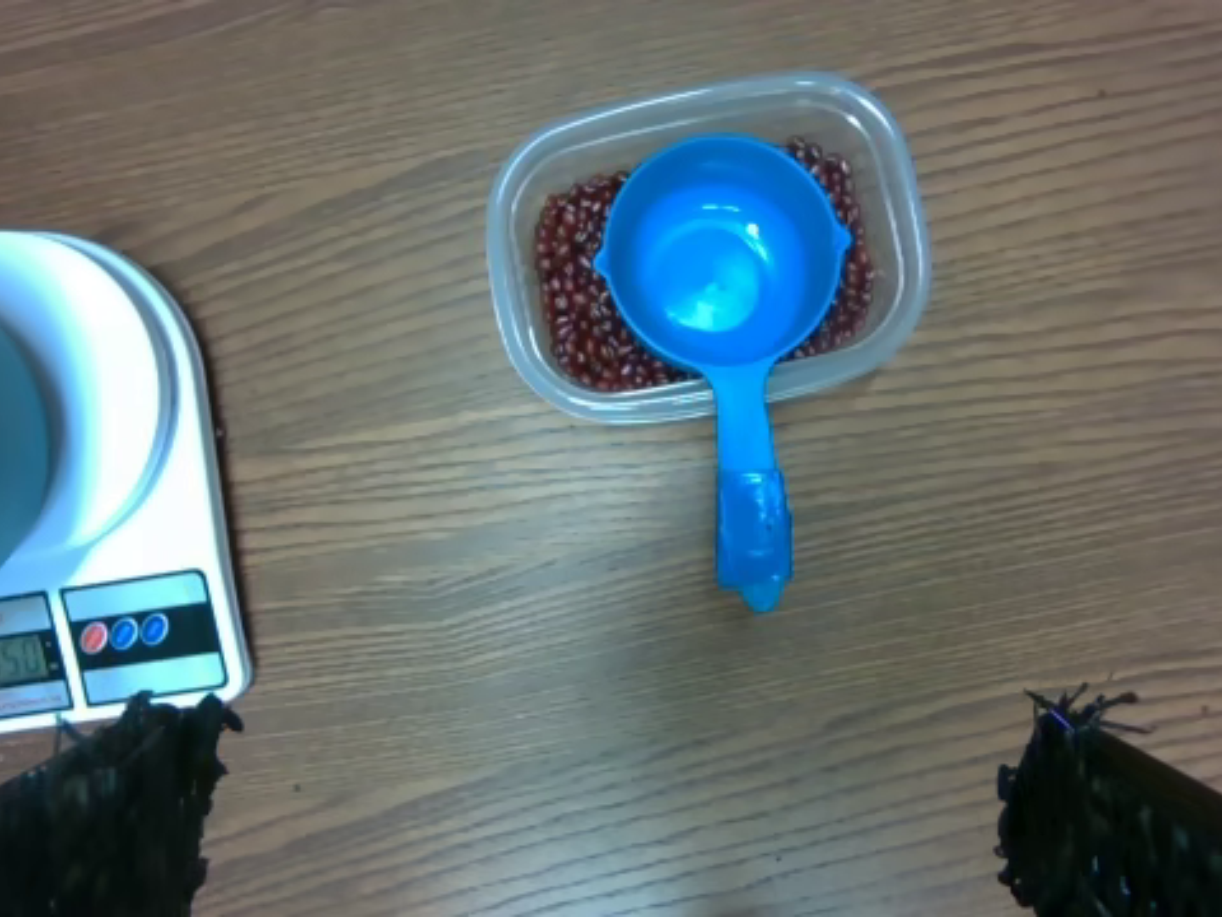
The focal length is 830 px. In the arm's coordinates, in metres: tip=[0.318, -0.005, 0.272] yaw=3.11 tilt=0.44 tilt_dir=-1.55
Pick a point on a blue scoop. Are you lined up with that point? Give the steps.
Blue scoop: at (724, 238)
Going straight down, the gripper lands at: (641, 542)
Gap right in the picture ≈ 0.034 m
Gap up in the picture ≈ 0.128 m
Picture right, in the arm's axes = (cos(yaw), sin(yaw)) = (cos(3.11), sin(3.11)) = (-1.000, 0.032)
Picture up, in the arm's axes = (-sin(yaw), cos(yaw)) = (-0.032, -1.000)
Move = gap right * picture right + gap up * picture up = 0.034 * (-1.000, 0.032) + 0.128 * (-0.032, -1.000) = (-0.038, -0.127) m
New position = tip + move = (0.318, -0.005) + (-0.038, -0.127) = (0.280, -0.132) m
Length of the move = sqrt((-0.038)^2 + (-0.127)^2) = 0.133 m
Lined up (within 0.02 m)? 0.133 >= 0.02, so no
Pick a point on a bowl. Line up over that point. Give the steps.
Bowl: at (780, 105)
Going straight down, the gripper lands at: (641, 542)
Gap right in the picture ≈ 0.052 m
Gap up in the picture ≈ 0.171 m
Picture right, in the arm's axes = (cos(yaw), sin(yaw)) = (cos(3.11), sin(3.11)) = (-1.000, 0.032)
Picture up, in the arm's axes = (-sin(yaw), cos(yaw)) = (-0.032, -1.000)
Move = gap right * picture right + gap up * picture up = 0.052 * (-1.000, 0.032) + 0.171 * (-0.032, -1.000) = (-0.057, -0.169) m
New position = tip + move = (0.318, -0.005) + (-0.057, -0.169) = (0.261, -0.174) m
Length of the move = sqrt((-0.057)^2 + (-0.169)^2) = 0.178 m
Already lined up (within 0.02 m)? 0.178 >= 0.02, so no
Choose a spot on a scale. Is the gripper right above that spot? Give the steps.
Scale: at (103, 622)
Going straight down, the gripper lands at: (641, 542)
Gap right in the picture ≈ -0.240 m
Gap up in the picture ≈ -0.038 m
Picture right, in the arm's axes = (cos(yaw), sin(yaw)) = (cos(3.11), sin(3.11)) = (-1.000, 0.032)
Picture up, in the arm's axes = (-sin(yaw), cos(yaw)) = (-0.032, -1.000)
Move = gap right * picture right + gap up * picture up = -0.240 * (-1.000, 0.032) + (-0.038) * (-0.032, -1.000) = (0.241, 0.030) m
New position = tip + move = (0.318, -0.005) + (0.241, 0.030) = (0.559, 0.025) m
Length of the move = sqrt(0.241^2 + 0.030^2) = 0.243 m
Lined up (within 0.02 m)? 0.243 >= 0.02, so no
